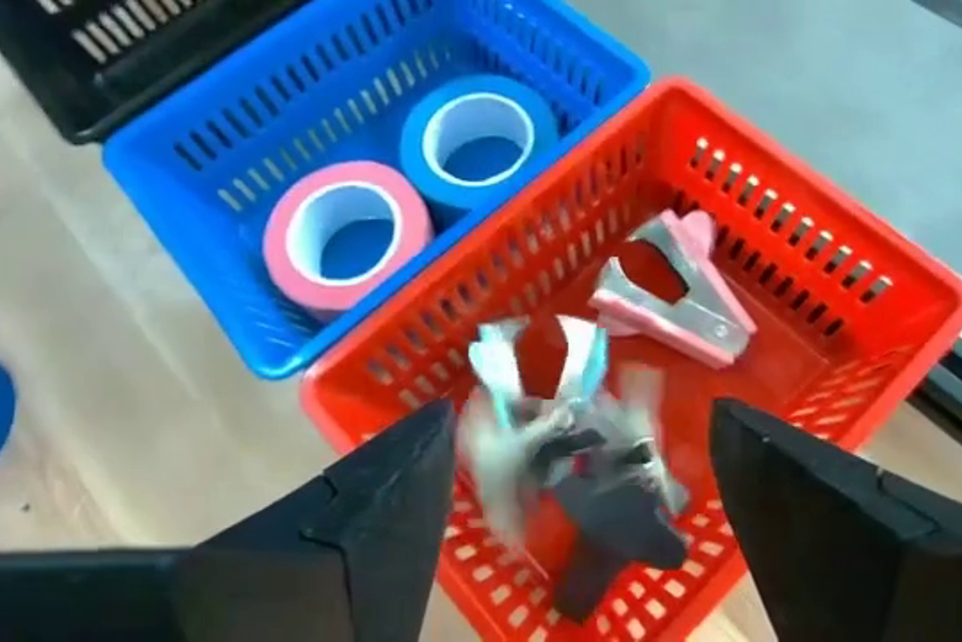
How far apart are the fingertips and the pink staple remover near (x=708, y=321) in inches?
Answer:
Looks like 4.0 inches.
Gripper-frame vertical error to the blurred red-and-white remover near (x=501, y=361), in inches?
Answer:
You'd move 0.8 inches down.
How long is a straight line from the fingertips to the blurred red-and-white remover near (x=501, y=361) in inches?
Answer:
Distance is 3.2 inches.
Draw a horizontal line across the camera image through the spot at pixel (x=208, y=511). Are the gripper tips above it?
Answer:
Yes.
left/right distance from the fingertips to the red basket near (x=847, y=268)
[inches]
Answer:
From here, 3.3 inches to the right.
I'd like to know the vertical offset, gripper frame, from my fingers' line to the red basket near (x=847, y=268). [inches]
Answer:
Jog 0.4 inches up.
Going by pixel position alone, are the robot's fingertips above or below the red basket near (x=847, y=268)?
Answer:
In the image, the robot's fingertips are below the red basket near (x=847, y=268).
